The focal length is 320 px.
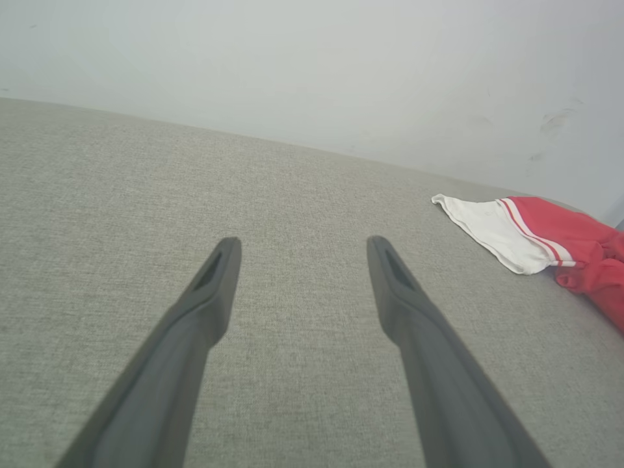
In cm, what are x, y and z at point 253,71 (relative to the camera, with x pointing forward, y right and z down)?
(56.1, -10.6, -29.3)

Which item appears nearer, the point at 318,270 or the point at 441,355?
the point at 441,355

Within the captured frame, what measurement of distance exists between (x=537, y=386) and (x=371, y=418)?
5.34 inches

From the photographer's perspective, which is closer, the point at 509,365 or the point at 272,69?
the point at 509,365

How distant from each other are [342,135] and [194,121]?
29.5 cm

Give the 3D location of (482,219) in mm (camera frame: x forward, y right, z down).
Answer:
(398, 215, -19)

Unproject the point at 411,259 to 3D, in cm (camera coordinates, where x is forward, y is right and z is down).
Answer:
(29.0, 9.0, 2.3)

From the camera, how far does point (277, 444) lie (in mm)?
159

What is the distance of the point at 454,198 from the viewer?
41.2 centimetres

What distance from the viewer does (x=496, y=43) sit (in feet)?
1.937

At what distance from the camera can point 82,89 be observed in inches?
21.15

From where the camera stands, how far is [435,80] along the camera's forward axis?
24.47 inches

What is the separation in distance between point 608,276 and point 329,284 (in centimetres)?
27.1

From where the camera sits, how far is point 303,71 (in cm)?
57.2

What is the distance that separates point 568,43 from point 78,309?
2.955 ft

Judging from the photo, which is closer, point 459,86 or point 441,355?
point 441,355

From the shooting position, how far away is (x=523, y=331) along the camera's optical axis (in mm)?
260

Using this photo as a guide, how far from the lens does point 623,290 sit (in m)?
0.278

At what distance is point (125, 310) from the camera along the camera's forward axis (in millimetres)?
185

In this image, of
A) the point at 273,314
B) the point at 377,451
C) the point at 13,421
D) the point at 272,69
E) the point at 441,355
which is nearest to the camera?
the point at 441,355

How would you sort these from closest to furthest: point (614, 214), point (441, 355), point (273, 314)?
point (441, 355)
point (273, 314)
point (614, 214)

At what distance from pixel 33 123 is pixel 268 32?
0.375 m

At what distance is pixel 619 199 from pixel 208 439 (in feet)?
4.271
